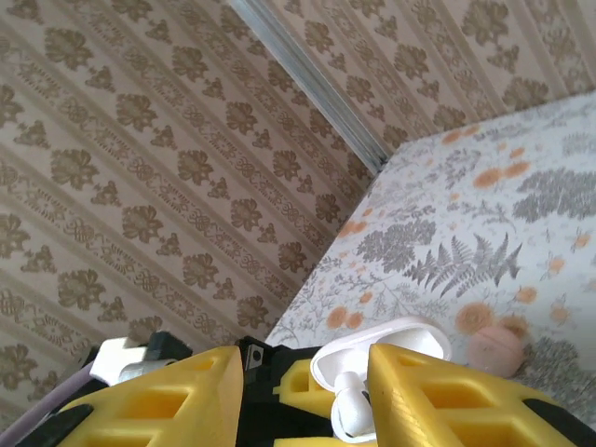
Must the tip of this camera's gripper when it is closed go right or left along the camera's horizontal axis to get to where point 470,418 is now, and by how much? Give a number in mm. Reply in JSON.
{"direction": "right", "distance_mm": 26}

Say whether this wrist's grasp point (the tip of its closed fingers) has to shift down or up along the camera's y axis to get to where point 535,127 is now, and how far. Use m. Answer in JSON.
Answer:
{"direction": "up", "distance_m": 0.179}

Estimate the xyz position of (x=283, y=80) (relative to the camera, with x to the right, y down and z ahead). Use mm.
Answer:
(-37, -309, 787)

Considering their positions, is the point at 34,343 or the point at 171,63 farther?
the point at 171,63

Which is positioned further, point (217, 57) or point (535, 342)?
point (217, 57)

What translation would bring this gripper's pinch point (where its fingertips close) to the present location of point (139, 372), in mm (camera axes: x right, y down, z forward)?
(-66, 24, 52)

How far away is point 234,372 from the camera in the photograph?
0.085 m

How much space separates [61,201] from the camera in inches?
22.61

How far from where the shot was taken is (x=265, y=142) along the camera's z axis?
760 mm

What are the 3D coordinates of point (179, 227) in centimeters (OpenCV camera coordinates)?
(-22.3, 0.8, 66.7)

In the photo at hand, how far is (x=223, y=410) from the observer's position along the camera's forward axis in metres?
0.075

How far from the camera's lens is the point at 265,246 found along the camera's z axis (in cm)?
75.2

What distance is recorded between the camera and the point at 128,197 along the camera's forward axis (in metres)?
0.625

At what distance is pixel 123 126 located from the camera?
62.4cm

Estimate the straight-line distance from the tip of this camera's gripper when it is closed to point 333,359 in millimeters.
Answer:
64

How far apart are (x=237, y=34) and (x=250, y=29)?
3.5cm

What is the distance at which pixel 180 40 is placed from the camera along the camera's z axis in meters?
0.678

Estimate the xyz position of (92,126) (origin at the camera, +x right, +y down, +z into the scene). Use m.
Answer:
(-0.347, -0.162, 0.600)

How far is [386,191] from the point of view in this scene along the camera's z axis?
72.2 cm

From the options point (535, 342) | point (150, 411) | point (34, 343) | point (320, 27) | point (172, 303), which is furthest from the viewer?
point (320, 27)

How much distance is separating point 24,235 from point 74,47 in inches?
12.33

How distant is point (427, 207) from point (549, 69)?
0.261 metres

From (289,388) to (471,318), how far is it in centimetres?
29.4

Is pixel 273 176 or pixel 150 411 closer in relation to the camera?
pixel 150 411

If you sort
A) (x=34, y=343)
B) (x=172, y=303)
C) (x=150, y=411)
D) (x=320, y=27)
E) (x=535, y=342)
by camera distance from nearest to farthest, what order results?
(x=150, y=411) → (x=535, y=342) → (x=34, y=343) → (x=172, y=303) → (x=320, y=27)

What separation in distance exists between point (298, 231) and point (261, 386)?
61.4 centimetres

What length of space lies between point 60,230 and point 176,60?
1.192 ft
